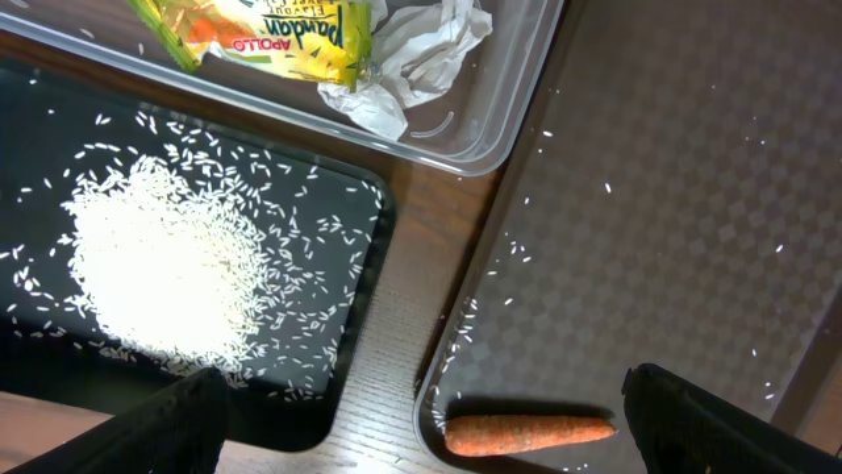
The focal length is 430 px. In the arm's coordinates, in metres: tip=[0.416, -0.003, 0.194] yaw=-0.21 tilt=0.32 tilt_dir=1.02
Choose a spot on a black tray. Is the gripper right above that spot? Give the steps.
Black tray: at (50, 107)
Going straight down, the gripper lands at: (390, 241)
Offset right in the picture ≈ -0.206 m
Offset up in the picture ≈ 0.085 m
Picture right, in the arm's axes = (cos(yaw), sin(yaw)) = (cos(-0.21), sin(-0.21)) = (0.978, -0.208)
Picture up, in the arm's axes = (-sin(yaw), cos(yaw)) = (0.208, 0.978)
Move = offset right × picture right + offset up × picture up = -0.206 × (0.978, -0.208) + 0.085 × (0.208, 0.978) = (-0.184, 0.126) m
New position = tip + move = (0.416, -0.003) + (-0.184, 0.126) = (0.232, 0.123) m
Length of the move = √((-0.184)² + 0.126²) = 0.223 m
Lined up (within 0.02 m)? 0.223 ≥ 0.02, so no
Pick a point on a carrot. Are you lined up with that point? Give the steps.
Carrot: at (478, 435)
Going straight down, the gripper lands at: (390, 241)
Offset right in the picture ≈ 0.062 m
Offset up in the picture ≈ -0.140 m
Picture right, in the arm's axes = (cos(yaw), sin(yaw)) = (cos(-0.21), sin(-0.21)) = (0.978, -0.208)
Picture up, in the arm's axes = (-sin(yaw), cos(yaw)) = (0.208, 0.978)
Move = offset right × picture right + offset up × picture up = 0.062 × (0.978, -0.208) + (-0.140) × (0.208, 0.978) = (0.032, -0.150) m
New position = tip + move = (0.416, -0.003) + (0.032, -0.150) = (0.448, -0.153) m
Length of the move = √(0.032² + (-0.150)²) = 0.153 m
Lined up (within 0.02 m)? 0.153 ≥ 0.02, so no
